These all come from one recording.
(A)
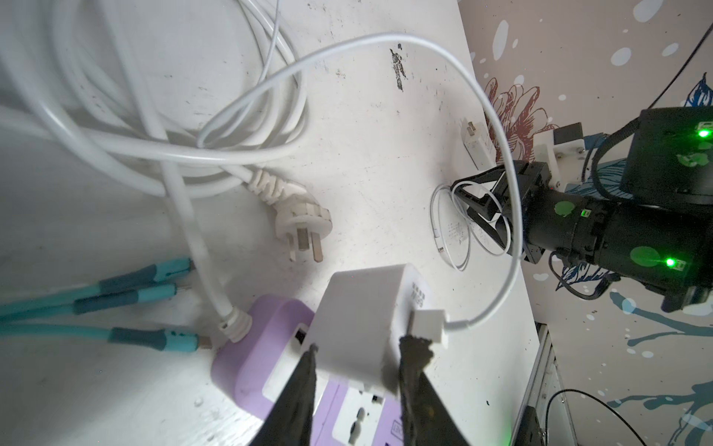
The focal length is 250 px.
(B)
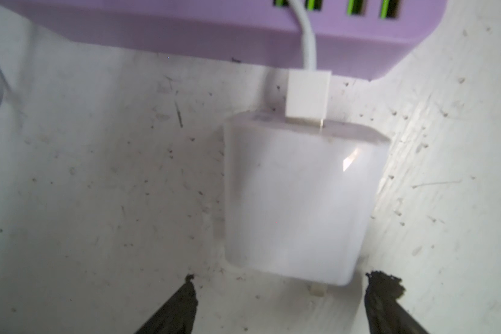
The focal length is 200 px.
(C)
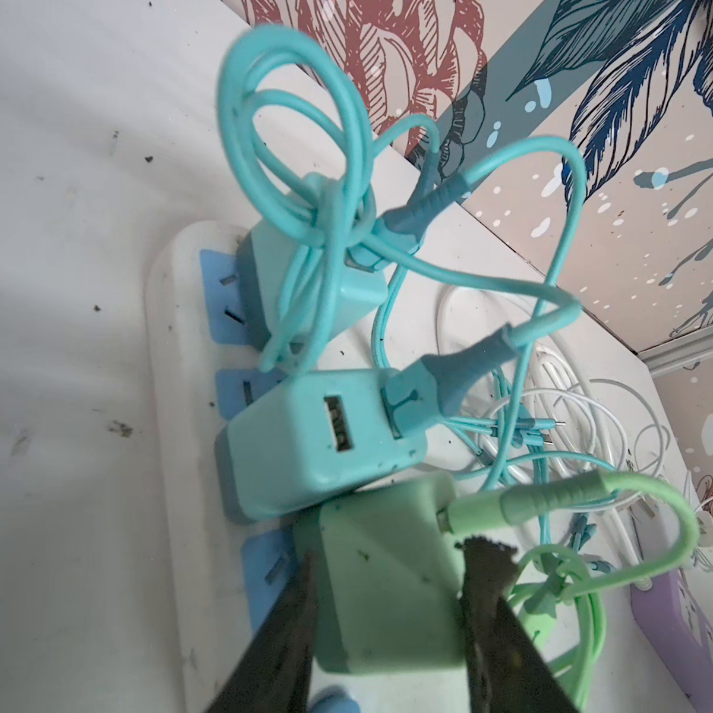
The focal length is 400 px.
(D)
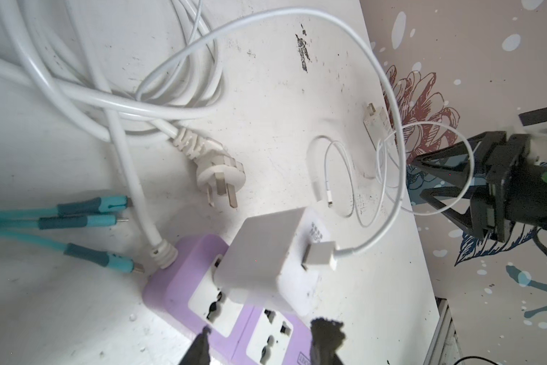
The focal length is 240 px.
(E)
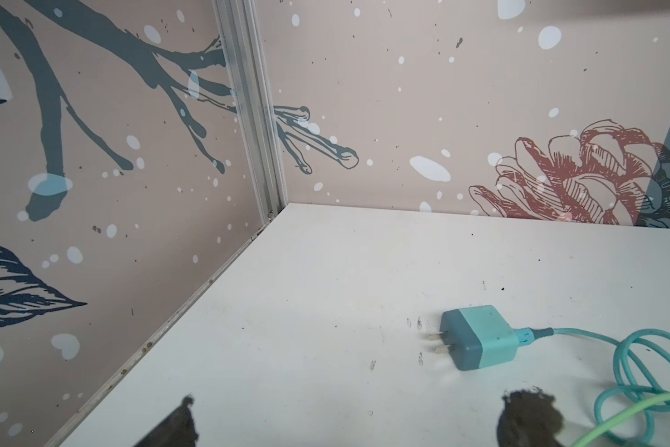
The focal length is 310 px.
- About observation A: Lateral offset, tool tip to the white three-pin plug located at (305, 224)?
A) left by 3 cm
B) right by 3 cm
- A
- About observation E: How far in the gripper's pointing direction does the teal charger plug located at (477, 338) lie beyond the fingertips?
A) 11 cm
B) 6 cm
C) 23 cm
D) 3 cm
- A
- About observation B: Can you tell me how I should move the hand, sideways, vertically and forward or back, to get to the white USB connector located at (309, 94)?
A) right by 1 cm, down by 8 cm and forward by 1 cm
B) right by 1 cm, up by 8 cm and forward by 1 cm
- B
